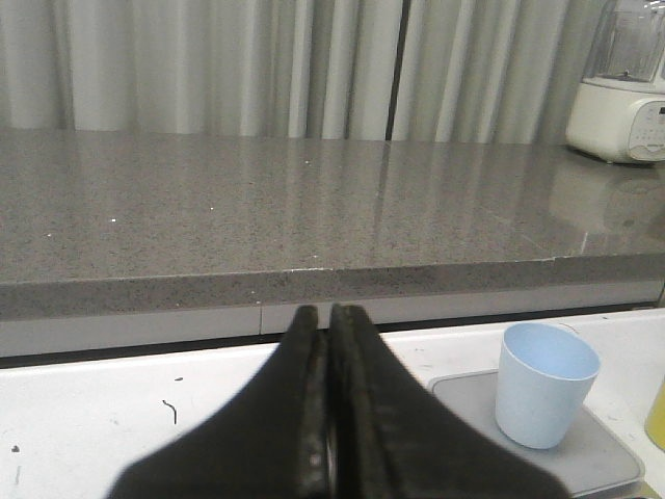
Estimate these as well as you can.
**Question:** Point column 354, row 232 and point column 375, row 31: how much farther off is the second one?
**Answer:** 442 mm

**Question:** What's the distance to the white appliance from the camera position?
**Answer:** 1112 mm

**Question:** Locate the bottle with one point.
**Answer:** I can't see the bottle here.

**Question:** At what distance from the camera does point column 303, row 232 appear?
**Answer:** 656 mm

